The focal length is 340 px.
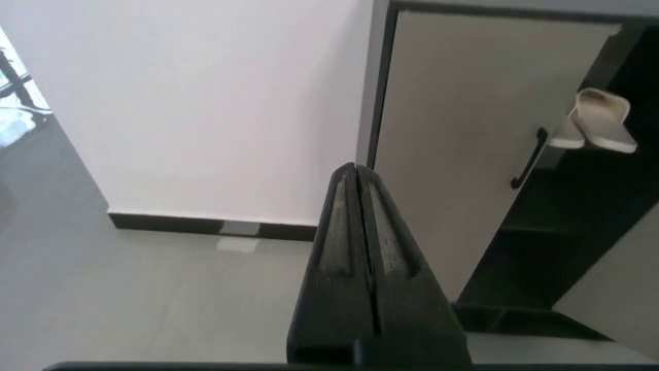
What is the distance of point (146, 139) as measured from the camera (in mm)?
623

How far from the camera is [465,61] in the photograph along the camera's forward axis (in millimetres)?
299

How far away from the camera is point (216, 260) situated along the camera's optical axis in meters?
0.756

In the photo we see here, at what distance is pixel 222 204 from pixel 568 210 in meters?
0.662

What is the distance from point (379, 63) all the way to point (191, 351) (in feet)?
1.969

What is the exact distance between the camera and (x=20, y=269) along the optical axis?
717mm

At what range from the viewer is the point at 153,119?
594mm

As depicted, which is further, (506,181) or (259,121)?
(259,121)

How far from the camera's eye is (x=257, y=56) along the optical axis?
20.29 inches

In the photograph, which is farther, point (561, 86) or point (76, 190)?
point (76, 190)

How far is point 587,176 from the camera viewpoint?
53.7 cm

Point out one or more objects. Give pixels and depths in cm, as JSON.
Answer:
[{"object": "grey door", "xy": [464, 134], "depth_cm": 35.2}]

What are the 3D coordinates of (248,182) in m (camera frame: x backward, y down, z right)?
(-0.691, -0.011, -0.161)

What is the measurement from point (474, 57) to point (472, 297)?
0.463m

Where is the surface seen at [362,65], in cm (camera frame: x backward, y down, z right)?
(-51.6, -19.0, 5.5)

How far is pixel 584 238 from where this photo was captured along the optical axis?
528mm

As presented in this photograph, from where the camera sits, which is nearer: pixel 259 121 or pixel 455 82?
pixel 455 82

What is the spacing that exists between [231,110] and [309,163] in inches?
6.77
